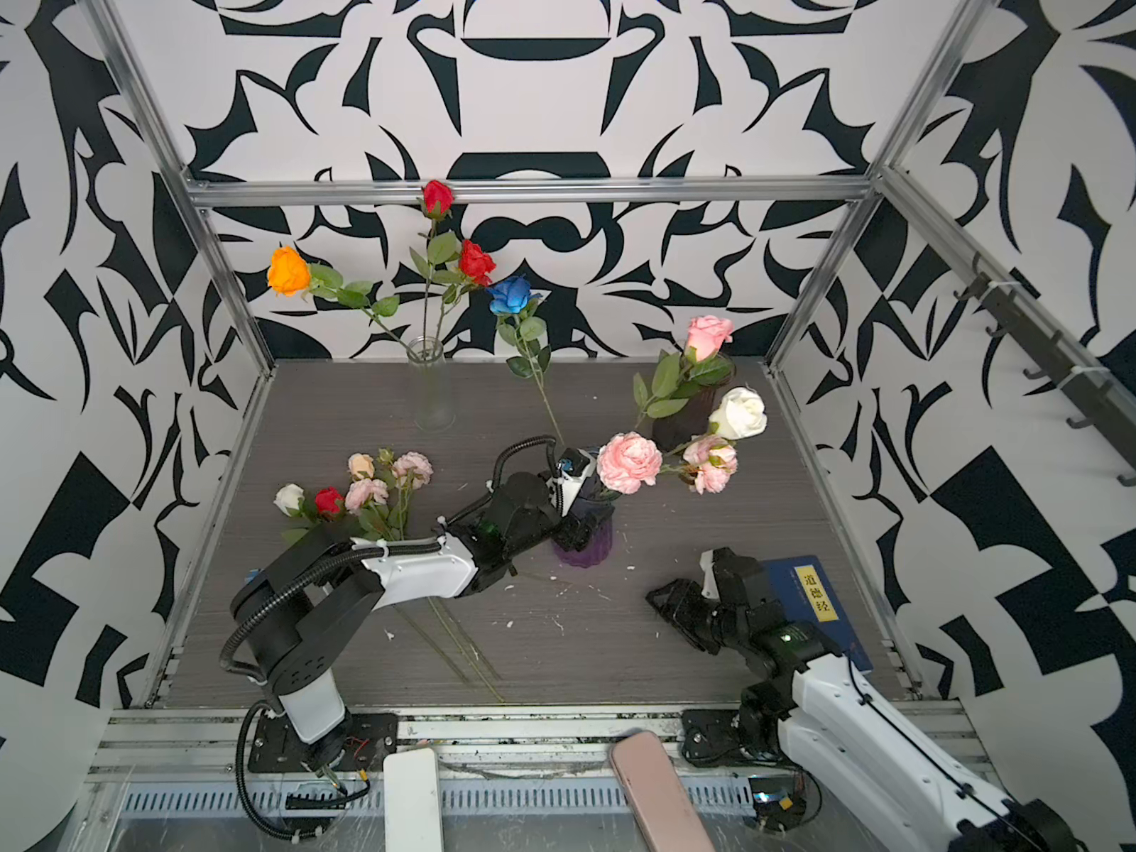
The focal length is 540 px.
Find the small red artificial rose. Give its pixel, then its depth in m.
(438, 197), 0.905 m
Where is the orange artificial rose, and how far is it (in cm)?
(292, 272), 77.4 cm
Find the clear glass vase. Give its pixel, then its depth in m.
(434, 399), 1.112 m
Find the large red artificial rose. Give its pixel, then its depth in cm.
(476, 266), 93.8 cm
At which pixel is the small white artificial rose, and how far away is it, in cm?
(290, 498), 96.7 cm
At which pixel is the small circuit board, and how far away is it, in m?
(779, 800), 0.718 m
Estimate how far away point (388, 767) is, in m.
0.684
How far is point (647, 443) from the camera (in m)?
0.679
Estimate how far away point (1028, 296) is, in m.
0.683
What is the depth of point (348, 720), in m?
0.662
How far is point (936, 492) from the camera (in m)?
0.829
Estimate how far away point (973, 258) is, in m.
0.694
